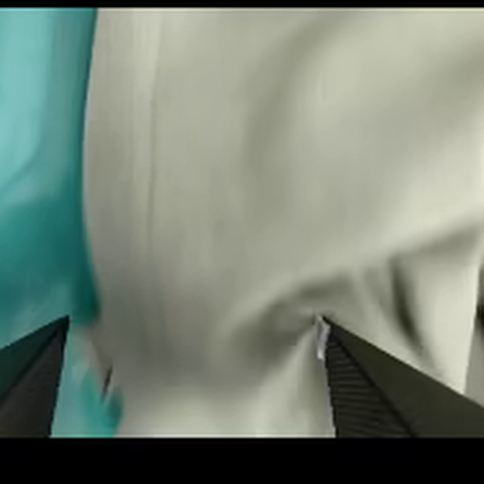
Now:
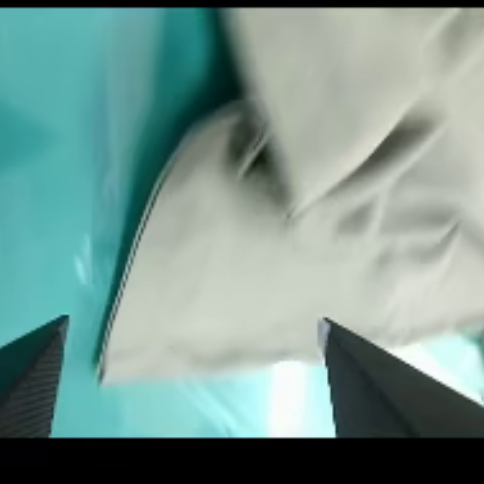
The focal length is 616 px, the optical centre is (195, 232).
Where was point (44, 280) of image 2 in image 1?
out of view
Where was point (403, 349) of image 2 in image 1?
out of view
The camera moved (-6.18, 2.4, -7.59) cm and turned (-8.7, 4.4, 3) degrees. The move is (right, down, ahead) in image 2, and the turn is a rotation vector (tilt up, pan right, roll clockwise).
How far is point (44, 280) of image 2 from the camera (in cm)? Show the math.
Match in image 1: out of view, so can't triangulate
Depth ≈ 24.9 cm
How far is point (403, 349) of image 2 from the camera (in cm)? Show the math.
Match in image 1: out of view, so can't triangulate
Depth ≈ 39.8 cm
